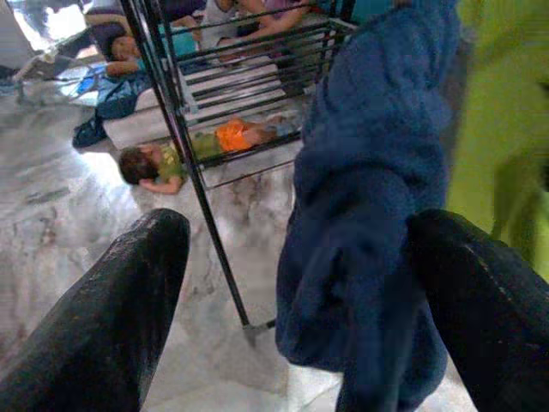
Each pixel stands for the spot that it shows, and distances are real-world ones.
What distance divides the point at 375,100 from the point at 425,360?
0.262 ft

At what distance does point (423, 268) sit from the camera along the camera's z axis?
0.085 meters

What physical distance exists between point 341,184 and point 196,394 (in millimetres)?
801

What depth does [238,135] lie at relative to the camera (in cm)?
120.3

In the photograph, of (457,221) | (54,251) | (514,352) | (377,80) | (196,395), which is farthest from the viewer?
(54,251)

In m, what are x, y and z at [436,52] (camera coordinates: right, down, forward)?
(0.057, -0.054, 0.125)

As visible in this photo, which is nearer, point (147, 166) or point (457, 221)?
point (457, 221)

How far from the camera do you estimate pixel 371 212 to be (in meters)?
0.091

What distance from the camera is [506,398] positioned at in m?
0.062

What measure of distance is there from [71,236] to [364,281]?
48.15 inches

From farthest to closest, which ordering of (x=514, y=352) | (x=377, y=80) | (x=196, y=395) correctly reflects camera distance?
(x=196, y=395), (x=377, y=80), (x=514, y=352)

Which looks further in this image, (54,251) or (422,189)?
(54,251)

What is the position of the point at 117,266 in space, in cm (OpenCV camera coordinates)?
(-3.1, 1.2, 6.6)

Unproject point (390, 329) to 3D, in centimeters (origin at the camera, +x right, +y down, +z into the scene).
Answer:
(2.7, 3.0, 8.3)

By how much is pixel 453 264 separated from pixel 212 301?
88.0 cm

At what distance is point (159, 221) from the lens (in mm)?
85

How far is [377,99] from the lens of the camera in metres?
0.113

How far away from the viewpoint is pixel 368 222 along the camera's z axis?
3.51 inches

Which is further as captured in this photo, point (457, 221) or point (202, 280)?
point (202, 280)

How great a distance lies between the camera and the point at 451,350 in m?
0.077

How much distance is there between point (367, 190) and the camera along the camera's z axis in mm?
95

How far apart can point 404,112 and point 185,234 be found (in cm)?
7.5
